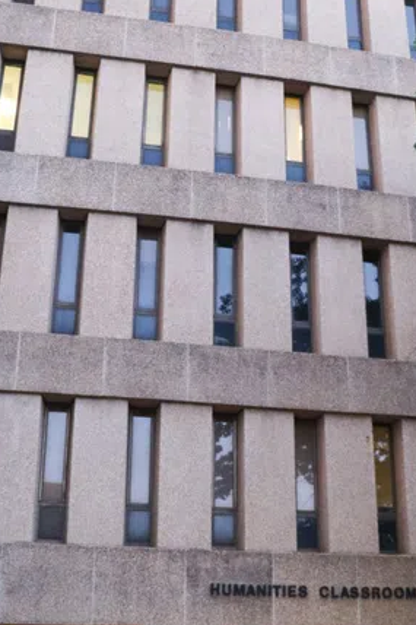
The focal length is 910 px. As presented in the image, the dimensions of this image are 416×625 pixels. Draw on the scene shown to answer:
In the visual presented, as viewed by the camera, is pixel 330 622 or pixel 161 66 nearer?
pixel 330 622

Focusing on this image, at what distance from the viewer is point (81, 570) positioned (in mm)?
16583

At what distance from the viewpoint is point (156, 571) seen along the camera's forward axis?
1673 centimetres

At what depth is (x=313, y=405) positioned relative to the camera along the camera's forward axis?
1856 centimetres

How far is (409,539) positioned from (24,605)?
7576 mm

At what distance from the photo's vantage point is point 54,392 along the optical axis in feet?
58.5

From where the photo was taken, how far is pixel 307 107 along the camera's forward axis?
2173 cm

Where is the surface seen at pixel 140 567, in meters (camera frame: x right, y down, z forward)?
(-1.25, 4.71, 16.73)

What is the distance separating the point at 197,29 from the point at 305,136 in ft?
11.3

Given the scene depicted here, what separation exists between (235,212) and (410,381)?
525 cm

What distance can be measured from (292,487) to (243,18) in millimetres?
11220

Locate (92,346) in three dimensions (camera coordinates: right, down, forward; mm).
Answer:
(-2273, 691, 18284)

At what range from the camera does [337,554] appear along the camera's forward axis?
17.5 meters

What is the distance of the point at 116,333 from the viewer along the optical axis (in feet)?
60.9

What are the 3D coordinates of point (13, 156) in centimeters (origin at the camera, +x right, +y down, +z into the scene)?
(-402, -322, 1967)

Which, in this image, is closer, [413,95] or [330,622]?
[330,622]

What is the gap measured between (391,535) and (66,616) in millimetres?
6736

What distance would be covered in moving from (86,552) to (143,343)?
4.27 m

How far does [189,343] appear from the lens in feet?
61.2

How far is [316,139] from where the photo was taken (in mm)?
21185
